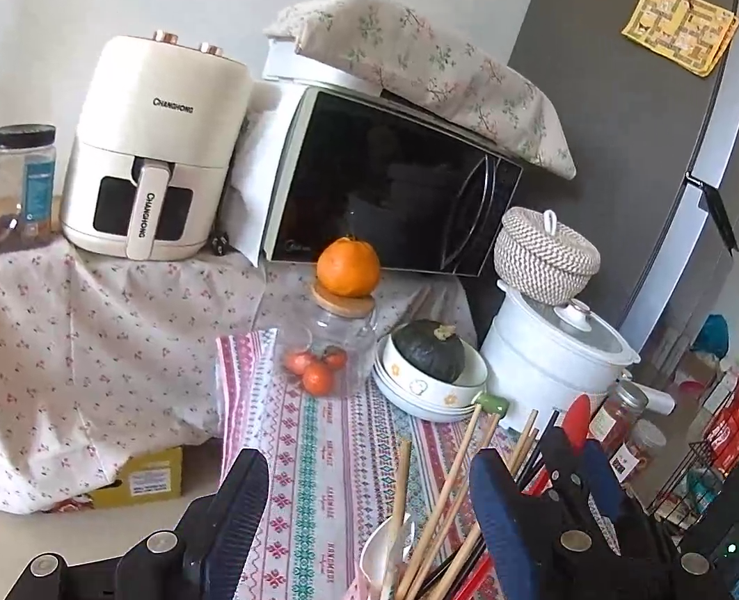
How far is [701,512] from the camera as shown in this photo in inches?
20.33

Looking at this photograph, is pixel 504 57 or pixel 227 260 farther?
pixel 504 57

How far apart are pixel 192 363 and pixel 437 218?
477 millimetres

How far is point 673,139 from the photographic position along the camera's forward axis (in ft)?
2.19

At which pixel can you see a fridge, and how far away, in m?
(649, 109), 0.702 m

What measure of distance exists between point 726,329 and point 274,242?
9.720ft

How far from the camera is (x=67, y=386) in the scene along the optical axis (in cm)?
50.1

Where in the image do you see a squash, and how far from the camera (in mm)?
[428, 358], 554 mm

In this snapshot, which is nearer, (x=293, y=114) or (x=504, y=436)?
(x=293, y=114)

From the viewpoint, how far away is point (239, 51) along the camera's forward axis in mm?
685

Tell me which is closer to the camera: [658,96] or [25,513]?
[25,513]

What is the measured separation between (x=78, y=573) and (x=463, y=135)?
0.71 m

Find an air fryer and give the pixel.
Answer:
[154, 151]

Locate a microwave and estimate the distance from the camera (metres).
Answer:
[384, 185], 0.630 metres

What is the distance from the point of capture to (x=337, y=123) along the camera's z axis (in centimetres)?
52.8

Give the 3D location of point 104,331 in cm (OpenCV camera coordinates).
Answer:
(-37.4, 3.6, 52.0)

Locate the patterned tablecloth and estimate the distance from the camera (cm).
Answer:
[314,476], 42.0 cm

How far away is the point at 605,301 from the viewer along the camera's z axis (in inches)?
31.88

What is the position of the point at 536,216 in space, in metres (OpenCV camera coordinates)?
(0.278, -0.146, 0.673)

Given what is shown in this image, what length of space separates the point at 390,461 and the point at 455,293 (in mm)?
502

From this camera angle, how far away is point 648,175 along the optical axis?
28.43 inches

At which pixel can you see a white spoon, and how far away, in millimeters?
[384,561], 230 millimeters

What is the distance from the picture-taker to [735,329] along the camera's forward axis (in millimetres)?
2132
